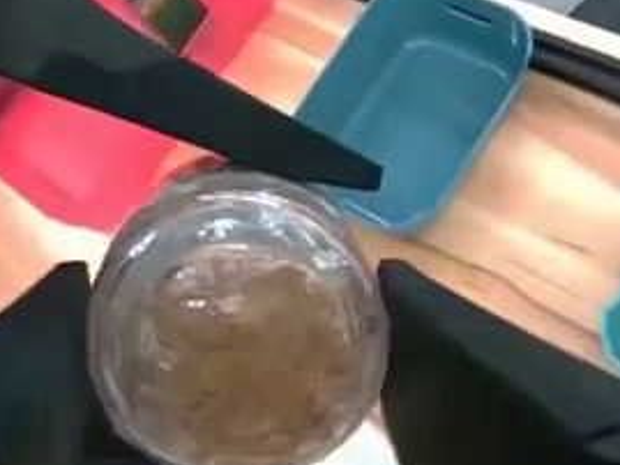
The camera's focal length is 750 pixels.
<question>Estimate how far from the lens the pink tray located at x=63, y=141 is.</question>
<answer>596 mm.</answer>
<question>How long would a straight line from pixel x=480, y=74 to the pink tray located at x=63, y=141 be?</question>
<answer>325 mm.</answer>
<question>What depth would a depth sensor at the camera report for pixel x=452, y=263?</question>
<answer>487 mm.</answer>
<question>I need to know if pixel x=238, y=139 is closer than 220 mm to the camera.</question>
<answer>Yes.</answer>
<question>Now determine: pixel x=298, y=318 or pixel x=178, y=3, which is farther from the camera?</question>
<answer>Pixel x=178, y=3.</answer>
